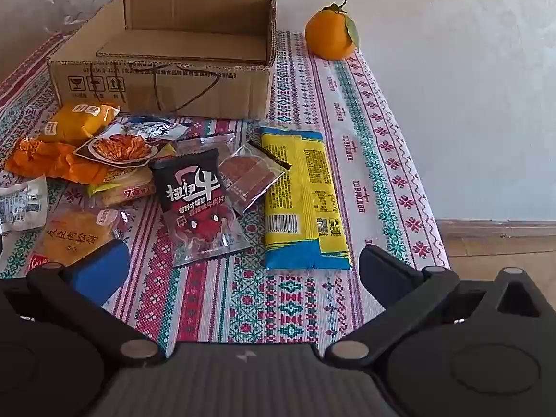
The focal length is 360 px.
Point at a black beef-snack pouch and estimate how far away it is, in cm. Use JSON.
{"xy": [205, 228], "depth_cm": 25.9}
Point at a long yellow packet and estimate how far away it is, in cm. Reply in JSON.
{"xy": [304, 224], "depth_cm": 27.8}
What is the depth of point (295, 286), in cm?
24.8
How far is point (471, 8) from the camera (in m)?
0.539
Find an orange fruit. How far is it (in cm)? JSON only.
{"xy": [330, 31], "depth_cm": 50.6}
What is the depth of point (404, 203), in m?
0.315
